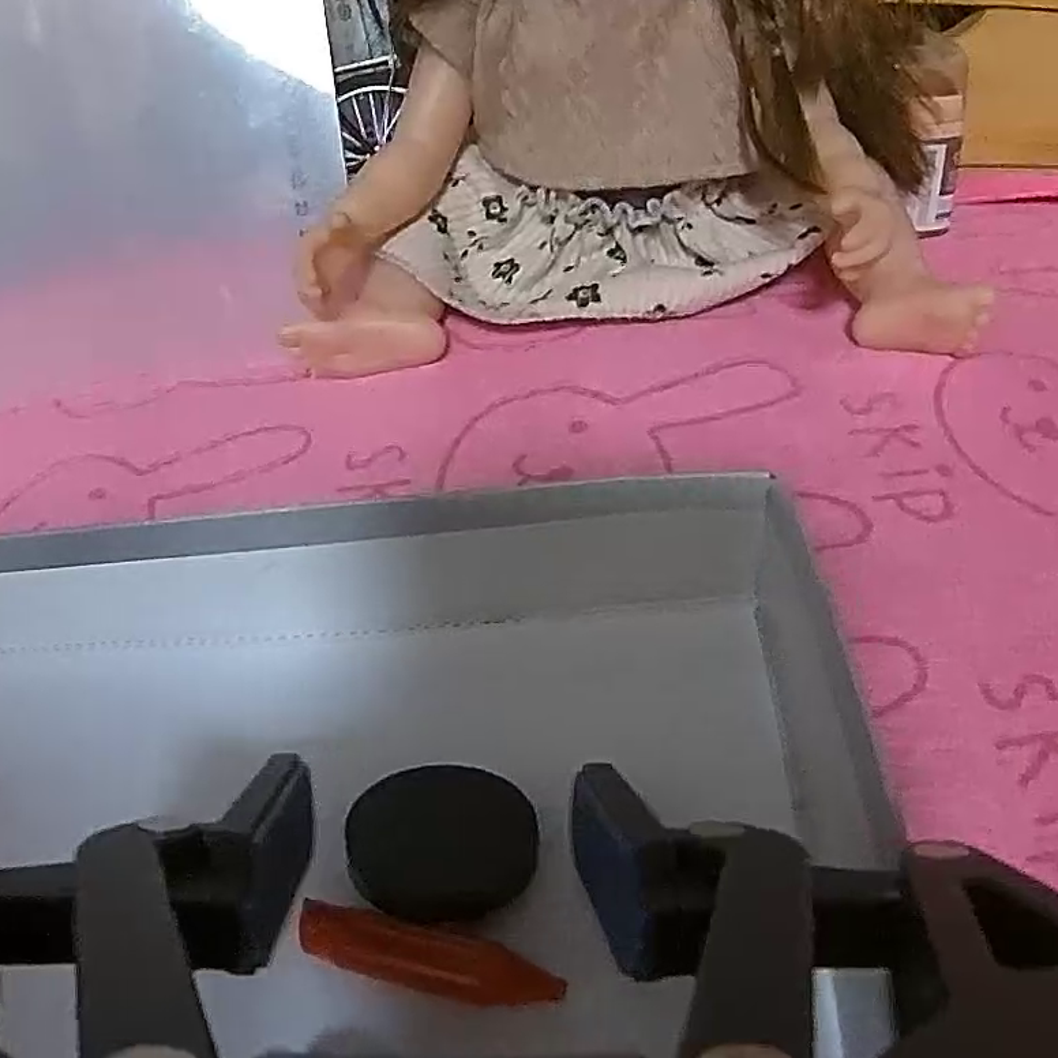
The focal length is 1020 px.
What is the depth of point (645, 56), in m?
0.28
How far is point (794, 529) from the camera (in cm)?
18.4
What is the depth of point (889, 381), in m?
0.27
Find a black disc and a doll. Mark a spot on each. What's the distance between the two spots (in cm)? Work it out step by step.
Black disc: pixel (445, 839), depth ~ 17.3 cm
Doll: pixel (656, 101), depth ~ 29.1 cm
Offset across the image ~ 19.9 cm
Depth offset = 29.1 - 17.3 = 11.8 cm
Total distance = sqrt(offset across the image**2 + depth offset**2) = sqrt(19.9**2 + 11.8**2) = 23.1 cm
